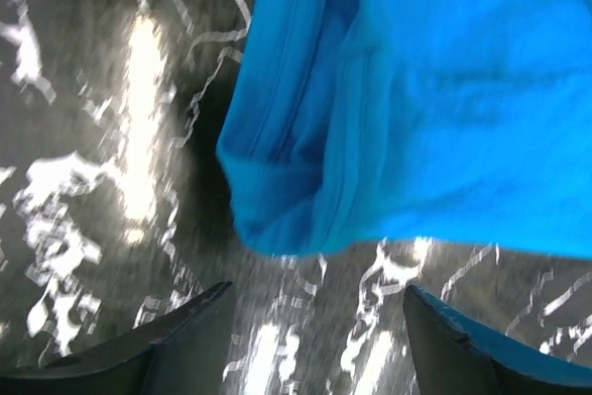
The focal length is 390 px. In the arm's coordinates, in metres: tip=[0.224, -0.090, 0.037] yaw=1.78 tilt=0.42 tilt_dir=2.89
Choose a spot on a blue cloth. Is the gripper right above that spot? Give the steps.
Blue cloth: pixel (480, 121)
Spot straight below the gripper: (306, 257)
Gap right in the picture ≈ 0.061 m
Gap up in the picture ≈ 0.062 m
Picture right, in the arm's axes = (cos(yaw), sin(yaw)) = (cos(1.78), sin(1.78)) = (-0.208, 0.978)
Picture up, in the arm's axes = (-sin(yaw), cos(yaw)) = (-0.978, -0.208)
Move = gap right × picture right + gap up × picture up = 0.061 × (-0.208, 0.978) + 0.062 × (-0.978, -0.208) = (-0.073, 0.047) m
New position = tip + move = (0.224, -0.090) + (-0.073, 0.047) = (0.151, -0.043) m
Distance to move = √((-0.073)² + 0.047²) = 0.087 m
Lined up (within 0.02 m)? 0.087 ≥ 0.02, so no
